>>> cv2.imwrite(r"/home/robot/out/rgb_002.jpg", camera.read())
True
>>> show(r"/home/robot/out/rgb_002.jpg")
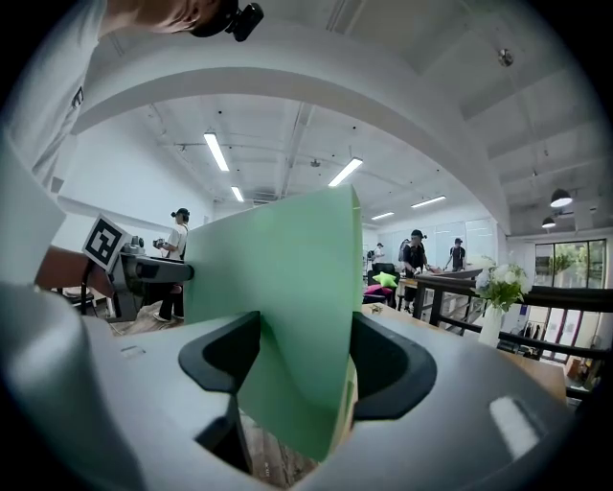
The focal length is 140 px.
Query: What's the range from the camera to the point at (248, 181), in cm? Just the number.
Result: 441
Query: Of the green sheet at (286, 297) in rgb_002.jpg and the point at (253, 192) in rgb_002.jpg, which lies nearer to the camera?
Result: green sheet at (286, 297) in rgb_002.jpg
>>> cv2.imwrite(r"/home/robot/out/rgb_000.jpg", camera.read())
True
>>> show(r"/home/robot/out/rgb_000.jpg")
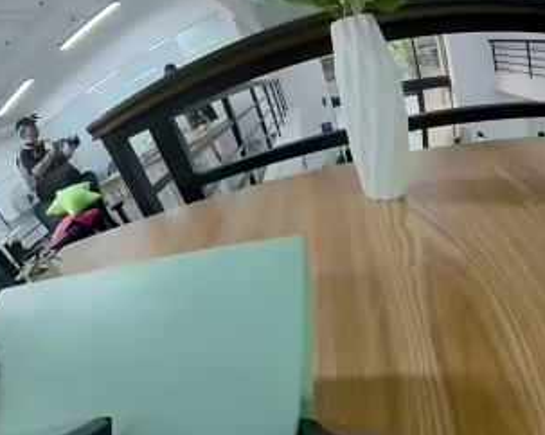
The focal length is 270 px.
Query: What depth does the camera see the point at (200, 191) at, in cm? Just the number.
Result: 67
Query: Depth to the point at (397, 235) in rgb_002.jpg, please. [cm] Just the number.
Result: 578
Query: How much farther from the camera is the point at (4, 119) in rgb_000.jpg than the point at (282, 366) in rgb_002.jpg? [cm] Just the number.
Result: 427
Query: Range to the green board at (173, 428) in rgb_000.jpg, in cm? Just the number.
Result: 7
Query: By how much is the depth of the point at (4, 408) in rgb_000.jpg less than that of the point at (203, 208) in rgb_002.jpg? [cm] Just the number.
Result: 457
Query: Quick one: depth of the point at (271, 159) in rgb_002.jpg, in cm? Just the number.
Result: 335
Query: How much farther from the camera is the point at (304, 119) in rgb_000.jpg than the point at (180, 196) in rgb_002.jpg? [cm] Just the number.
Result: 293
